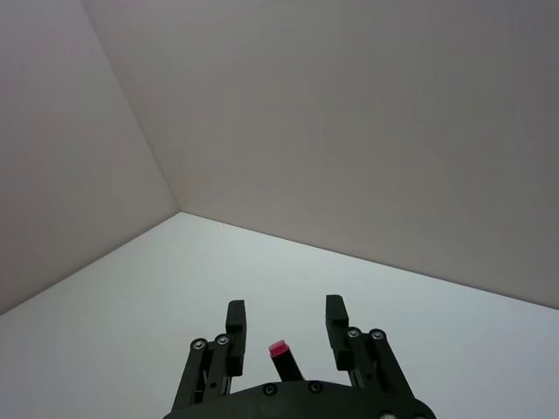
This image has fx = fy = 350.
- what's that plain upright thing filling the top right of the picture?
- a greyish wall or panel
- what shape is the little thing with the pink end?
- a thin stick
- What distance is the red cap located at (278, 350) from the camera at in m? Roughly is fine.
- About 0.22 m.
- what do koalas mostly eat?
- koalas mostly eat eucalyptus leaves.
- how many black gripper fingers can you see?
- two
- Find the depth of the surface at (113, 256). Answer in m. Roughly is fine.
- About 0.81 m.
